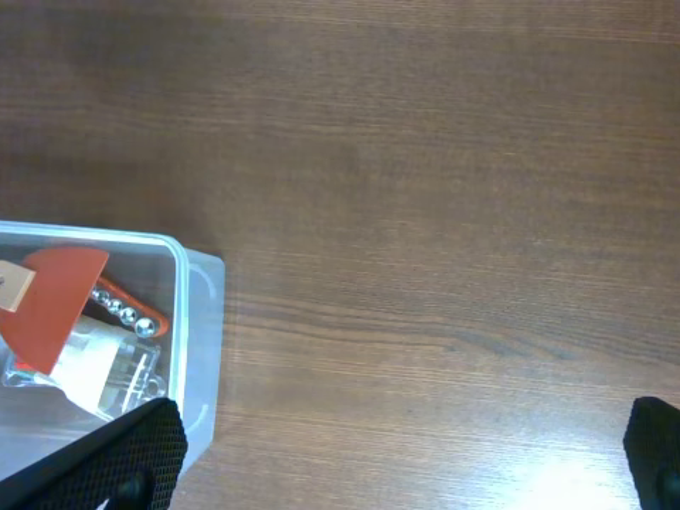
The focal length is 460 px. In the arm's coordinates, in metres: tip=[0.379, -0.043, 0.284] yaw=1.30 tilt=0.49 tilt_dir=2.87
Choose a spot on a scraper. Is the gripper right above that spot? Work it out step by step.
Scraper: at (38, 292)
Where the gripper would land: (399, 315)
Offset right in the image ≈ -0.281 m
Offset up in the image ≈ 0.017 m
Image right, in the arm's axes = (cos(yaw), sin(yaw)) = (cos(1.30), sin(1.30)) = (0.267, 0.964)
Image up, in the arm's axes = (-sin(yaw), cos(yaw)) = (-0.964, 0.267)
Move = offset right × image right + offset up × image up = -0.281 × (0.267, 0.964) + 0.017 × (-0.964, 0.267) = (-0.091, -0.266) m
Goal = tip + move = (0.379, -0.043) + (-0.091, -0.266) = (0.288, -0.309) m
Distance to move = √((-0.091)² + (-0.266)²) = 0.281 m
Lined up (within 0.02 m)? 0.281 ≥ 0.02, so no
